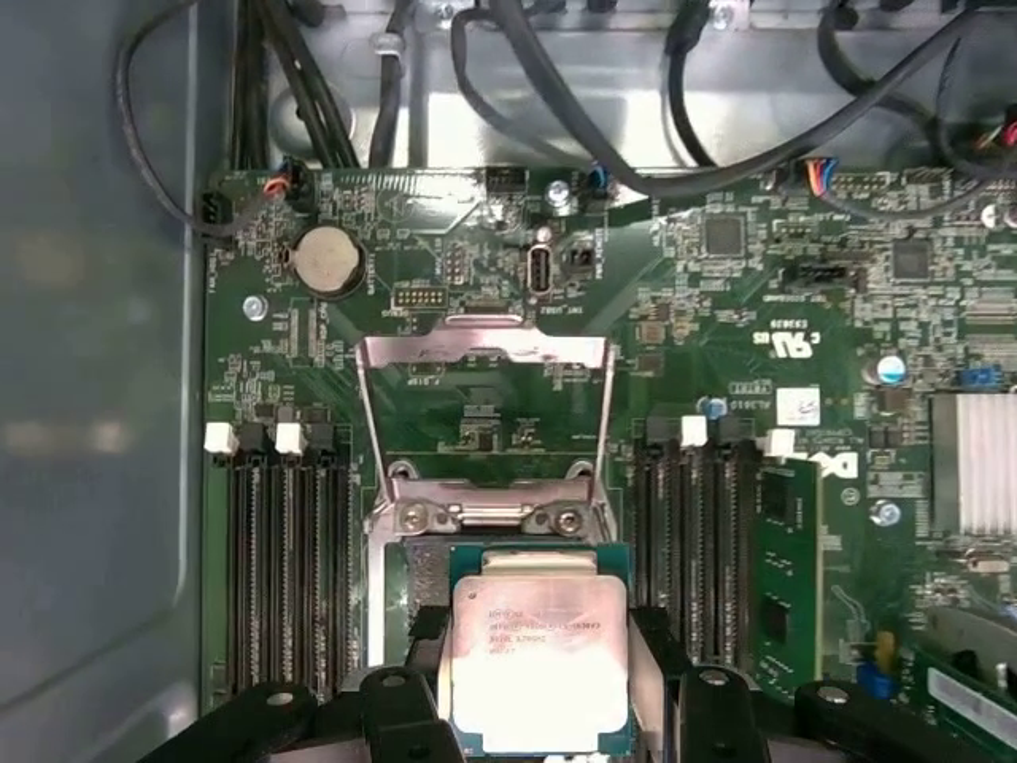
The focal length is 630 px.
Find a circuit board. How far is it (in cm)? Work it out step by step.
Position in the image: (765, 313)
Opposite edges: (240, 438), (930, 438)
Size in the image = 930 - 240 = 690 px
Real size: about 20.7 cm
Distance = focal length * real size / size in the image = 630 * 20.7 / 690 = 18.9 cm
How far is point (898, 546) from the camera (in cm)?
19.1
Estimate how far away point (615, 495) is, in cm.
19.3
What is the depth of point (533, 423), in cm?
19.4
